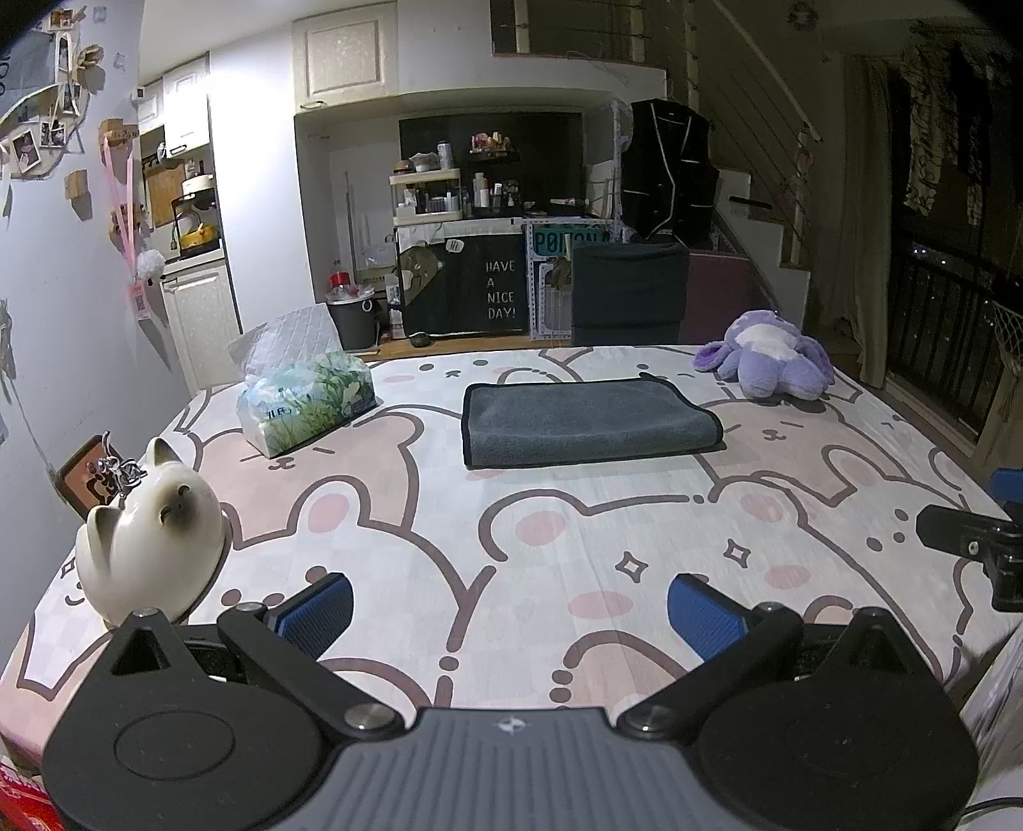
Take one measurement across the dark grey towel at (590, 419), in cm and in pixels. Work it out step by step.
Real span ~ 29.7 cm
Opposite edges: (462, 428), (709, 412)
Apparent span = sqrt((709 - 462)**2 + (428 - 412)**2) = 248 px
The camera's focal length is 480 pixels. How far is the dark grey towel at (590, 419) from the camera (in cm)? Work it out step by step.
Distance from the camera = focal length * real span / apparent span = 480 * 29.7 / 248 = 57.5 cm
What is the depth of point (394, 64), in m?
1.451
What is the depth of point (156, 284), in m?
0.910
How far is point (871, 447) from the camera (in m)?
0.521
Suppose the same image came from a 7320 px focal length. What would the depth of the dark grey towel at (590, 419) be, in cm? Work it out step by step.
Distance from the camera = focal length * real span / apparent span = 7320 * 29.7 / 248 = 876.6 cm
